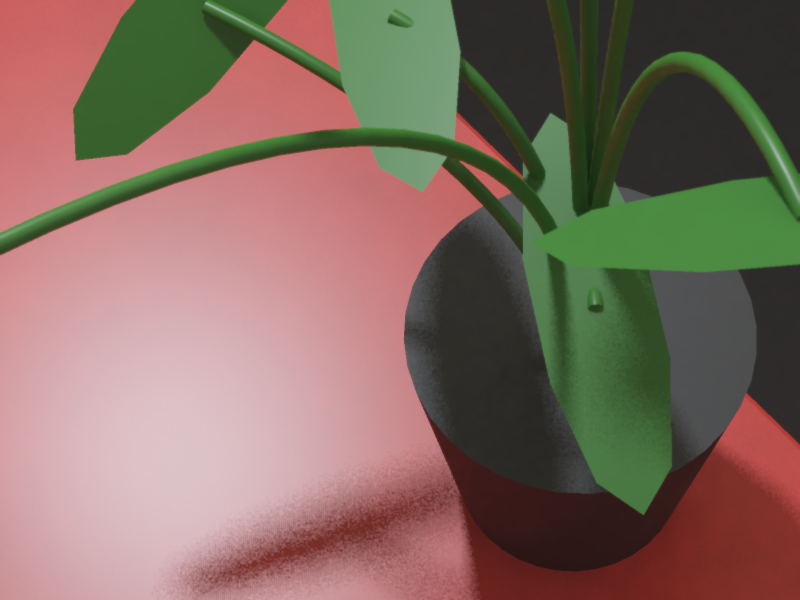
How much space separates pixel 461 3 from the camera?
76.74 inches

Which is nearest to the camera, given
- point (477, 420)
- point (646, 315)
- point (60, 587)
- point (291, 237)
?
point (646, 315)

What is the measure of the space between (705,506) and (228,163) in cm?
29.6

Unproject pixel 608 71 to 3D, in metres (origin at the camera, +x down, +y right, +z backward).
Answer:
(-0.052, 0.047, -0.616)

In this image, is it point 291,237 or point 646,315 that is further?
point 291,237

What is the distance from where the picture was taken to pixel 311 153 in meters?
0.85

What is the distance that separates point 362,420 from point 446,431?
0.10 metres

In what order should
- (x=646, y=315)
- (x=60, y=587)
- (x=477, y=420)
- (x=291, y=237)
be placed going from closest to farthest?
(x=646, y=315), (x=477, y=420), (x=60, y=587), (x=291, y=237)

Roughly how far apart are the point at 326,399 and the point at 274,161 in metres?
0.09

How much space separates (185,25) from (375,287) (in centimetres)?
16.0

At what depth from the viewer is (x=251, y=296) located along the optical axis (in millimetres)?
829

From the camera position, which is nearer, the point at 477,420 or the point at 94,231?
the point at 477,420

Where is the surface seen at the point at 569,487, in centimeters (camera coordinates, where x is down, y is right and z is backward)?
(4.9, 4.4, -70.3)

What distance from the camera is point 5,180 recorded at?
2.791ft

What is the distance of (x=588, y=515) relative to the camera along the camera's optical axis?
0.72 m

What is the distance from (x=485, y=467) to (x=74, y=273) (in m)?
0.18

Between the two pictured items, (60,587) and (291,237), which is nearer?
(60,587)

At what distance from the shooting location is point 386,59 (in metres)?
0.65

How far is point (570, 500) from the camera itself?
0.71 m

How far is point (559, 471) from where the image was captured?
0.70 m

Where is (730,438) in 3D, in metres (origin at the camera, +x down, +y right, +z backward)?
(0.041, 0.098, -0.802)

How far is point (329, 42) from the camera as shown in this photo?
34.37 inches

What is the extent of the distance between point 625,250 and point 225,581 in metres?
0.32
